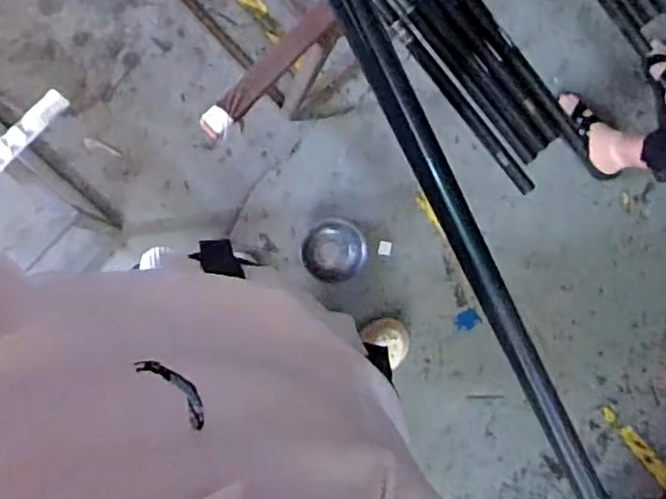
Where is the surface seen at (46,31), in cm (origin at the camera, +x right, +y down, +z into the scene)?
(-58.2, -44.4, 131.3)

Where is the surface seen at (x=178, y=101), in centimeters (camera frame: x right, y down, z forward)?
(-32.3, -30.9, 134.5)

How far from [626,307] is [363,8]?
940mm

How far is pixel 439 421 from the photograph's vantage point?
1.449m

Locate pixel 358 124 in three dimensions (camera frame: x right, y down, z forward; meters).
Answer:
(0.056, -0.275, 1.420)

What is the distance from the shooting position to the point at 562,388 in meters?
1.473

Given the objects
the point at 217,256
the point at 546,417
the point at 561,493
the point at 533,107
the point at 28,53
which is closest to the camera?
the point at 546,417

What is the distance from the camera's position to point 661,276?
1.468m

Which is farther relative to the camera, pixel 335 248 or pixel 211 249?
pixel 335 248

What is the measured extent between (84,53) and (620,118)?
119.6 centimetres

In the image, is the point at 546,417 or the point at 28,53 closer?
the point at 546,417

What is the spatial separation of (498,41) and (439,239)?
0.592 metres

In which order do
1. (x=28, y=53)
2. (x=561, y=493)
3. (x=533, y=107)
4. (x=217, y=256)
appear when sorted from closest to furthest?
(x=217, y=256) < (x=533, y=107) < (x=28, y=53) < (x=561, y=493)

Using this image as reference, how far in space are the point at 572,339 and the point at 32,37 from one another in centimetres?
130.9

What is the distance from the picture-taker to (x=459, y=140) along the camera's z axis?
1408mm

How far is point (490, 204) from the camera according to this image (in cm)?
146.1

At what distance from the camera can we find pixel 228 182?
1.370m

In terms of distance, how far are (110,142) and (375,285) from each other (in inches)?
24.97

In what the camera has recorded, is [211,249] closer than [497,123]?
Yes

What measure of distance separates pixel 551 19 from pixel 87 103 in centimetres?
102.7

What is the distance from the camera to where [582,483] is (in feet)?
1.436

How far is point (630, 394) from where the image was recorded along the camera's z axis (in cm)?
147.5

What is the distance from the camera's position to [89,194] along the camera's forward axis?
4.330 ft
